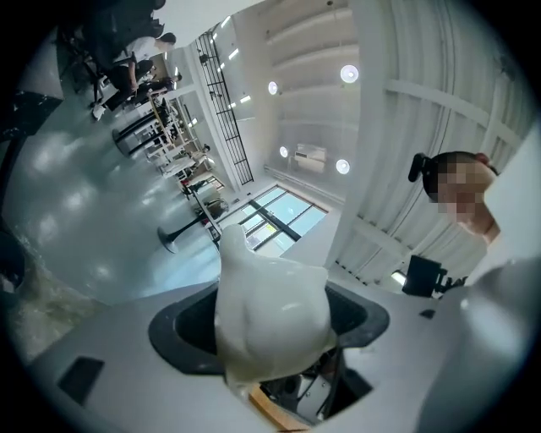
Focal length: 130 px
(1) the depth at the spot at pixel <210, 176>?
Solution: 25 ft
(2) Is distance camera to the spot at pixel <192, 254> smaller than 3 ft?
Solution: no
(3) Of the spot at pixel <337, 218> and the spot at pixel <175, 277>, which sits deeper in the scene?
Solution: the spot at pixel <337, 218>
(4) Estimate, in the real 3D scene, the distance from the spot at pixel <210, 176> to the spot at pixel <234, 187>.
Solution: 9 ft
